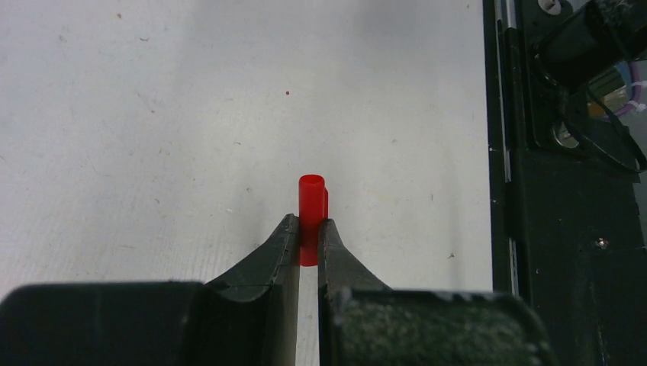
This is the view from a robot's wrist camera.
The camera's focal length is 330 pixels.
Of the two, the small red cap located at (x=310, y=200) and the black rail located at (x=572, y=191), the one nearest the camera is the small red cap.
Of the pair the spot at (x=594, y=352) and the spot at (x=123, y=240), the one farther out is the spot at (x=594, y=352).
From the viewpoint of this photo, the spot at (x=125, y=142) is 0.240 metres away.
